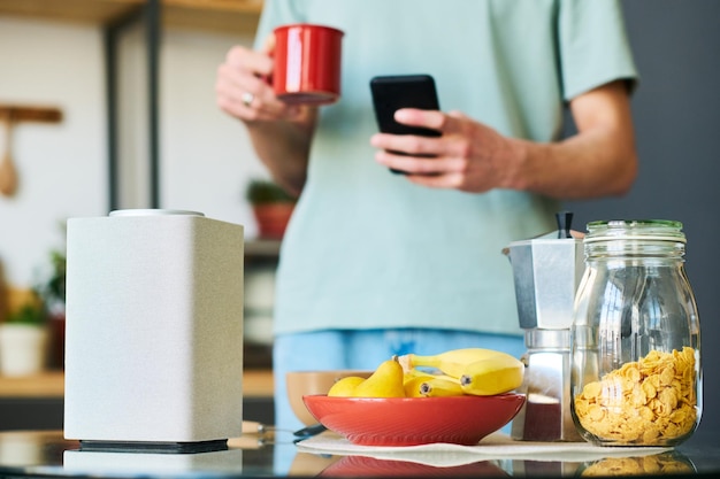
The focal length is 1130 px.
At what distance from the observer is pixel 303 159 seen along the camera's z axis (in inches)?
72.0

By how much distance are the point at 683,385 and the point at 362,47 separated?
878 millimetres

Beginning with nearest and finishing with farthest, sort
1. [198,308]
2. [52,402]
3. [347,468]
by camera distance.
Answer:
[347,468], [198,308], [52,402]

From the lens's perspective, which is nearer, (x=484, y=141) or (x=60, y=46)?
(x=484, y=141)

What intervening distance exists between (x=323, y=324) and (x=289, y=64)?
0.36m

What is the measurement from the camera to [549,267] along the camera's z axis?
3.45ft

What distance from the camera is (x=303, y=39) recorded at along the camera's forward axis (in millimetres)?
1483

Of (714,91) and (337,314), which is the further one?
(714,91)

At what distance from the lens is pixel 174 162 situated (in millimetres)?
3342

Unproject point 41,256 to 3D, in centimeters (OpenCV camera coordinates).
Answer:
(-90, 5, 320)

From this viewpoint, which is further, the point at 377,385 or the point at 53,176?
the point at 53,176

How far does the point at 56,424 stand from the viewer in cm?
281

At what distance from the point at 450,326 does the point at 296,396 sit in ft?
1.32

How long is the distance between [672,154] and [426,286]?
5.10 feet

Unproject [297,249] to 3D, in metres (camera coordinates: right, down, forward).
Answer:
(-0.09, 0.02, 1.64)

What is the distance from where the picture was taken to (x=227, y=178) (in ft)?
11.1

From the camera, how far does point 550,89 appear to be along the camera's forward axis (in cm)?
163

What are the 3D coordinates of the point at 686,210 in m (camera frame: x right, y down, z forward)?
(0.83, -0.07, 2.87)

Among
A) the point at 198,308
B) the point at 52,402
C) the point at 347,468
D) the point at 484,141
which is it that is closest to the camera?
the point at 347,468

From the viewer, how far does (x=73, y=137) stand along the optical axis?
10.7ft

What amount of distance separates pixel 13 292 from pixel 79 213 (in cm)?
29

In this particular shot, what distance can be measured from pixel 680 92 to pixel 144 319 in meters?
2.29

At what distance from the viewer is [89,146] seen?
3275 millimetres
